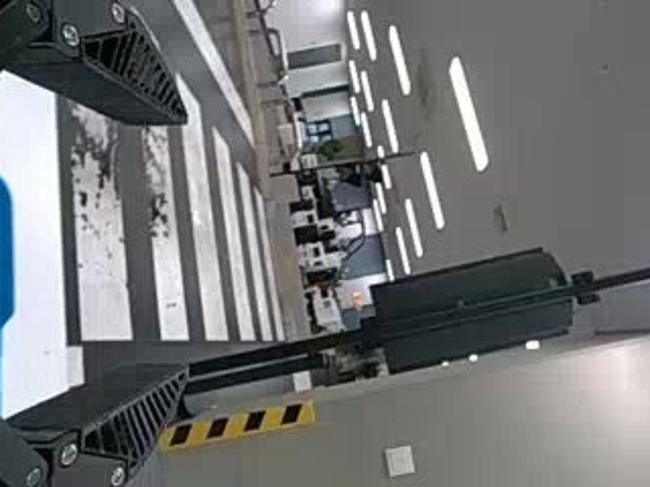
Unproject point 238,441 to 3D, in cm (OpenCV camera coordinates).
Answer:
(-42.4, 98.2, 220.2)

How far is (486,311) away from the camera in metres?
1.54

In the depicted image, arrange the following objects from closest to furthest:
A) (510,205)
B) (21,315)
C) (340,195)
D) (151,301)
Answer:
(21,315) → (151,301) → (510,205) → (340,195)

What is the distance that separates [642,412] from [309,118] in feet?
23.87

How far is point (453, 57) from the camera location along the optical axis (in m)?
4.42

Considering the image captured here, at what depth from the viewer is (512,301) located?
1.52m

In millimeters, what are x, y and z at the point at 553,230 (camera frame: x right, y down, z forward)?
(1667, -96, 3125)

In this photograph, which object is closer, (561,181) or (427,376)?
(427,376)

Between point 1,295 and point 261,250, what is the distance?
5675 millimetres

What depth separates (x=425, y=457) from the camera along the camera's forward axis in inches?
81.64

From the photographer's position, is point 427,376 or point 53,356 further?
point 427,376

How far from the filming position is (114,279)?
2.14 meters

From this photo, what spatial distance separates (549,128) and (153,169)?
2673 millimetres

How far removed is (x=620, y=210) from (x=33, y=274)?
2744 millimetres

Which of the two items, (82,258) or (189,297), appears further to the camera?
(189,297)

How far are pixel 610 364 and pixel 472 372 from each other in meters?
0.67

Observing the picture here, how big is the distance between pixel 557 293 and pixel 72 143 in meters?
2.11

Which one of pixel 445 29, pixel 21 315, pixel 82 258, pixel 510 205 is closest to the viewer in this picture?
pixel 21 315

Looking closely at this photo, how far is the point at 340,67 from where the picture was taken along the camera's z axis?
8.33 meters

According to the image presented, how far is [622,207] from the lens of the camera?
2369 mm

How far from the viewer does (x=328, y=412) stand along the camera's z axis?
7.134 feet

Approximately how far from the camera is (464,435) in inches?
81.65

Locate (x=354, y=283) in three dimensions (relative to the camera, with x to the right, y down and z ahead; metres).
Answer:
(0.576, 0.756, 8.432)
